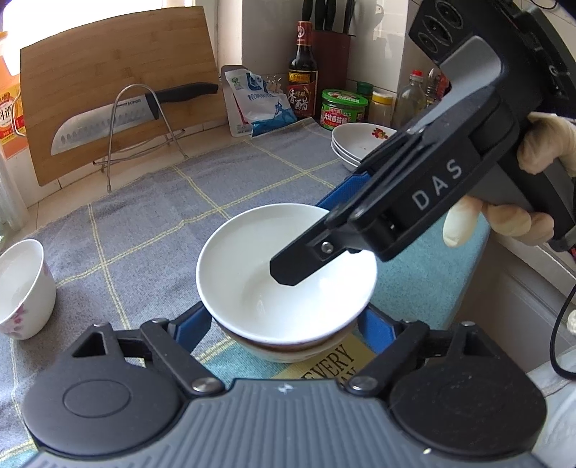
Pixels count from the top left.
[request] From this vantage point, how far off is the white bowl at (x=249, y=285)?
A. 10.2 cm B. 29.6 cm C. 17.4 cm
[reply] C
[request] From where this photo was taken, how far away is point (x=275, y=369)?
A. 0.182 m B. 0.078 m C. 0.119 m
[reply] A
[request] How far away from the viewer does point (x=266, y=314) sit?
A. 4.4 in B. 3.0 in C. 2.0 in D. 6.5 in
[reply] D
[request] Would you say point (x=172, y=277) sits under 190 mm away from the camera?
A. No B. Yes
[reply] A
